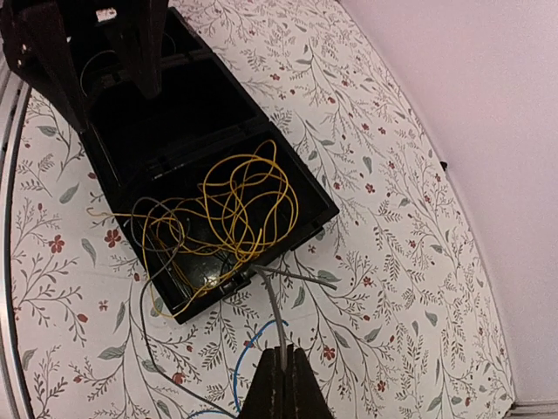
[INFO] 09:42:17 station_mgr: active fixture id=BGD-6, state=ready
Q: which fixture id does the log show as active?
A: The active fixture id is BGD-6.
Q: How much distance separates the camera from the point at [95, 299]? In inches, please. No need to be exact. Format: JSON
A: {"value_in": 9}
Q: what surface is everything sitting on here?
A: It's all on a white surface with a floral pattern of red flowers and grey-green leaves.
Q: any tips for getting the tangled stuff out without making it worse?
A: Grip one loose loop near the top and lift slowly, stopping if the rest starts to tighten or drag along.
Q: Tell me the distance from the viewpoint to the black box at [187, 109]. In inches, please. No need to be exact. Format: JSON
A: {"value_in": 14}
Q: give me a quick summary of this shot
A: A black compartmented box holds a tangle of yellow wire, with grey and blue wires trailing out near the dark gripper tips.
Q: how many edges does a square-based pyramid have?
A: 8 edges
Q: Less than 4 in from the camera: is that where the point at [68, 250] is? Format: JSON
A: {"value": false}
